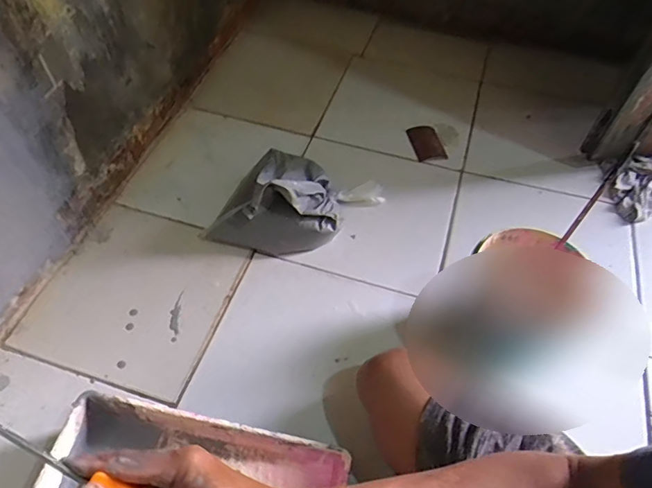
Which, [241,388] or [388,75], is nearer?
[241,388]

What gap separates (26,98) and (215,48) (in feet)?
1.949

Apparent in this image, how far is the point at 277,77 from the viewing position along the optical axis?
1.322 meters

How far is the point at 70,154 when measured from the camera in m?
0.800

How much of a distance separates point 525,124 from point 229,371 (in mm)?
826

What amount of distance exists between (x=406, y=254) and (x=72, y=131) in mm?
616

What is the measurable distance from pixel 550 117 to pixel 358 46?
1.800 ft

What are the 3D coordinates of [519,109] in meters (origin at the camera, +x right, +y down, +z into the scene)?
(0.492, -0.340, 1.221)

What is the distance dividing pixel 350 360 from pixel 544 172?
2.094 ft

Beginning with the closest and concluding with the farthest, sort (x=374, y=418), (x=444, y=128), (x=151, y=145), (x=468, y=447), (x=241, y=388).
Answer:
(x=468, y=447) → (x=374, y=418) → (x=241, y=388) → (x=151, y=145) → (x=444, y=128)

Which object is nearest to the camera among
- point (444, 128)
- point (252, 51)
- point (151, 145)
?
point (151, 145)

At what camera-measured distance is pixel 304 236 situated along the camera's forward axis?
0.857 metres

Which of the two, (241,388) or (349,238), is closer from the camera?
(241,388)

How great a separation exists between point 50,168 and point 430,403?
67.4cm

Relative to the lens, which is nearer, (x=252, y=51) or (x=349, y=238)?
(x=349, y=238)

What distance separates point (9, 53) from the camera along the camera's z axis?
649mm

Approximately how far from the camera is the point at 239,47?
1265mm

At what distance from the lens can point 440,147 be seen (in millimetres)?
1044

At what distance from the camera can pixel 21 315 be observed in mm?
776

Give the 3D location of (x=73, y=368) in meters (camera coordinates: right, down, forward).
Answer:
(-0.382, 0.188, 0.728)

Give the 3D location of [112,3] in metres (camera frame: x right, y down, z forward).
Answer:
(-0.359, -0.405, 0.811)

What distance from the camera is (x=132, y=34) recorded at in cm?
88.3

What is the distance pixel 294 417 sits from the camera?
690 mm
